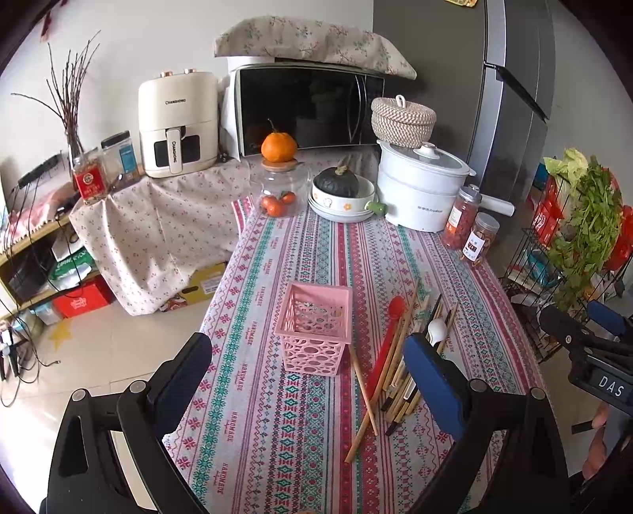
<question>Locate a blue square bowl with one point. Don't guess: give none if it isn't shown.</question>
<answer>none</answer>
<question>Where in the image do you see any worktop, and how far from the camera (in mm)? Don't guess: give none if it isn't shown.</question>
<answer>[277, 435], 238 millimetres</answer>
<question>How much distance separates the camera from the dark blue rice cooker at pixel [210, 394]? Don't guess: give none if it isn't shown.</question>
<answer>none</answer>
